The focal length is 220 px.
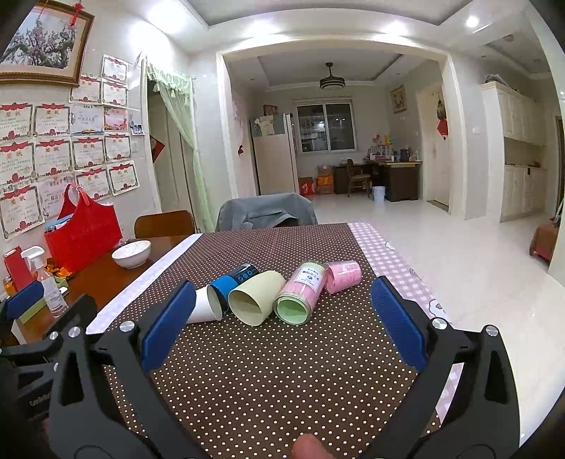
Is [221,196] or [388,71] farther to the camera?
[388,71]

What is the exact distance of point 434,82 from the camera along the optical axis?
7.716ft

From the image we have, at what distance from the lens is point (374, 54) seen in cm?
266.1

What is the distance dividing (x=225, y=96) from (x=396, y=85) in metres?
3.752

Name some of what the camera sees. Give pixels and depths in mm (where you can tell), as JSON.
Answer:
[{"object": "blue cup", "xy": [231, 284]}, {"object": "white paper cup", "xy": [201, 309], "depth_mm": 348}, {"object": "pale yellow cup", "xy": [254, 297], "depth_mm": 339}, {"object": "small pink cup", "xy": [342, 275], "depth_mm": 408}]

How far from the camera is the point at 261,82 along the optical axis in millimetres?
3771

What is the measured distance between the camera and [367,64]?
10.328 feet

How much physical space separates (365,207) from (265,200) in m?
2.804

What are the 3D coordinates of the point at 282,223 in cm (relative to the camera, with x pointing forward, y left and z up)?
(107.6, 0.4, -2.4)

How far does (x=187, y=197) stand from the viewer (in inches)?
95.20

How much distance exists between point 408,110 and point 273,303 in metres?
4.622

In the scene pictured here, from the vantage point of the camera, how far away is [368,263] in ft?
1.667

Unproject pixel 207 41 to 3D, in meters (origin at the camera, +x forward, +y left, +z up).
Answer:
(1.803, 0.890, 2.081)

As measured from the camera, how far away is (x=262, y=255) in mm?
648

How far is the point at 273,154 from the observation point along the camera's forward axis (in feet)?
12.748

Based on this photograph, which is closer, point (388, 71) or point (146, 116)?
point (146, 116)

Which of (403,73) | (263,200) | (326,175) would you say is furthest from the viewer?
(326,175)

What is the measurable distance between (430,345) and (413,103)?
14.997 ft
